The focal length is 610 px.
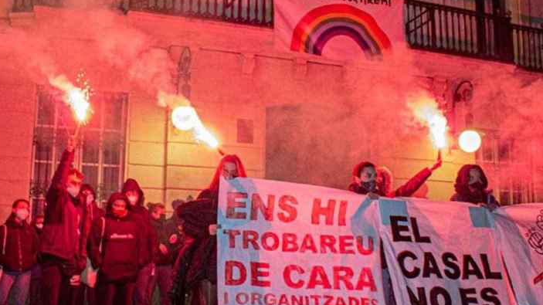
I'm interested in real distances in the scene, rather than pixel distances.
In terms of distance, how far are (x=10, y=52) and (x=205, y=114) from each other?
351 cm

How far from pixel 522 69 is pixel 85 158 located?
936 cm

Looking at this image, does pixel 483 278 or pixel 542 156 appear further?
pixel 542 156

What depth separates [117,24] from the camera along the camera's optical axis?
10858mm

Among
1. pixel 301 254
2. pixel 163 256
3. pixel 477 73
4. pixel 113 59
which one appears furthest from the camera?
pixel 477 73

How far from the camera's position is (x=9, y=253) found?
6.90 metres

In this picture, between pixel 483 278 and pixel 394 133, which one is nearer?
pixel 483 278

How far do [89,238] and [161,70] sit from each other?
520 centimetres

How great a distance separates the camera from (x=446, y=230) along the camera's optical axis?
17.4 ft

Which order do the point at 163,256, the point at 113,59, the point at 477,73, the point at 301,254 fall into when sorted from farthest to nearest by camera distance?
1. the point at 477,73
2. the point at 113,59
3. the point at 163,256
4. the point at 301,254

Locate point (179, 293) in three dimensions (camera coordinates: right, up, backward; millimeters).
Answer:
(-729, -1122, -4831)

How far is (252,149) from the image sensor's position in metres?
11.5

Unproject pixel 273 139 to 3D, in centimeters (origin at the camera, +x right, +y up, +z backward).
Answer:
(3, 26, -1237)

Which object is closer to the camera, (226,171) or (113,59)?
(226,171)

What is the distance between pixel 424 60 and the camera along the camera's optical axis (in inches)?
494

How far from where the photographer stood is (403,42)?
12.2 meters

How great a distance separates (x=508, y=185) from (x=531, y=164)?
0.71 metres

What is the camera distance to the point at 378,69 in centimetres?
1233

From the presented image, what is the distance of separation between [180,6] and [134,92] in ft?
6.05

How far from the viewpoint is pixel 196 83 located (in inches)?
449

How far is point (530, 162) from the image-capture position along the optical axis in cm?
1365

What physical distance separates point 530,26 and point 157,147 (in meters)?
8.87

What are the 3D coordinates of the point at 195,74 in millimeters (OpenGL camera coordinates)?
(-1400, 1439, -11427)
